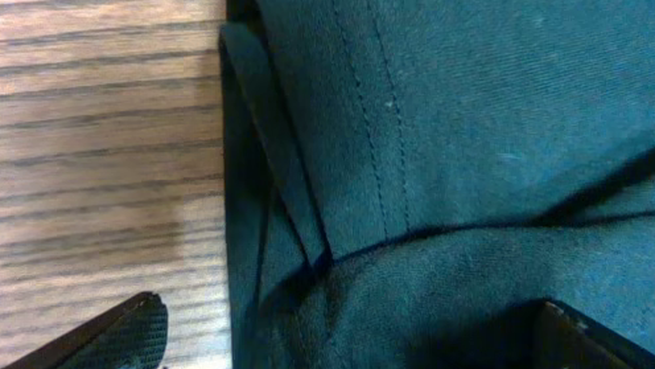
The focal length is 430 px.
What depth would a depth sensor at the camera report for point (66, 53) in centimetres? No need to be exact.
10 centimetres.
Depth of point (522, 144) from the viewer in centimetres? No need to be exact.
11 centimetres.
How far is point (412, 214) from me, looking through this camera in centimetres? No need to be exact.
11 centimetres.
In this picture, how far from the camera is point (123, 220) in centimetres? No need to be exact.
11 centimetres.
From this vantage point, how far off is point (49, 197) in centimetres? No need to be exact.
11 centimetres.
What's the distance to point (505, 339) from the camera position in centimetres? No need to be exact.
10 centimetres.
